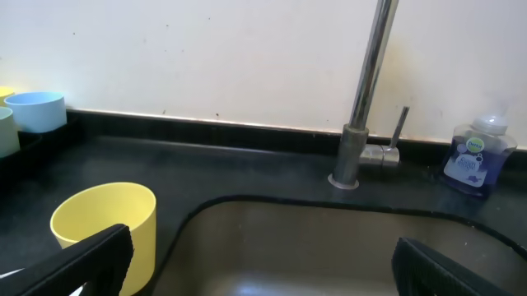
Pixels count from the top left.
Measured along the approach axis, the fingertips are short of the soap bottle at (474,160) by 0.264 metres.
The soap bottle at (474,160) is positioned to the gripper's right.
